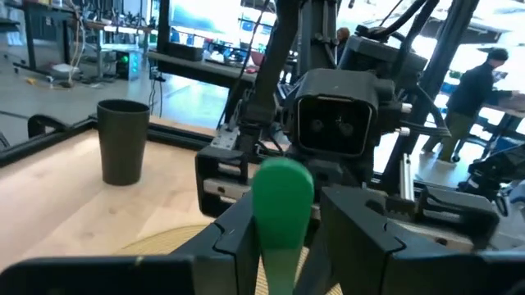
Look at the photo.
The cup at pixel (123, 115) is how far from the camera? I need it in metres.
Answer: Around 0.392 m.
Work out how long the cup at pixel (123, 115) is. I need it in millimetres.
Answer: Maybe 141 mm.
